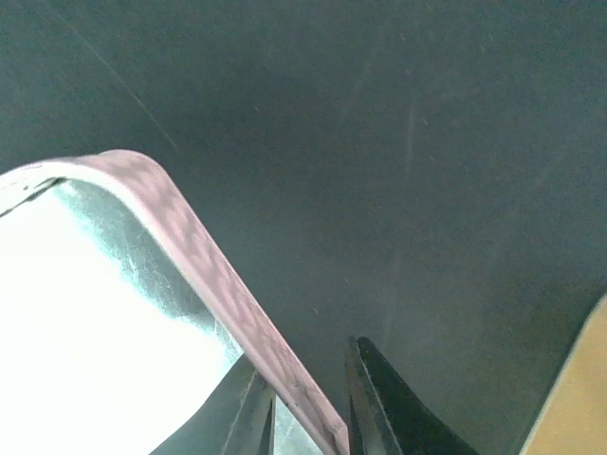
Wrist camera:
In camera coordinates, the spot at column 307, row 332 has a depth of 0.125 m.
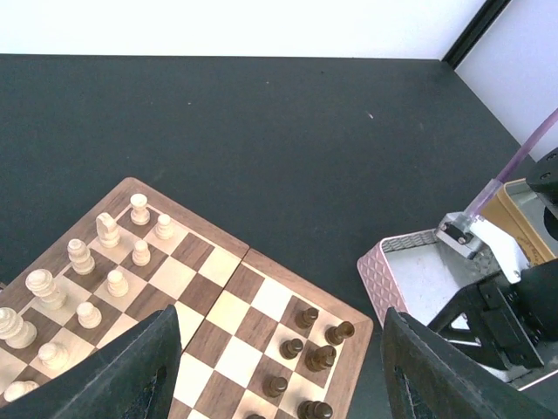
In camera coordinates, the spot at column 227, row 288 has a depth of 0.310 m.
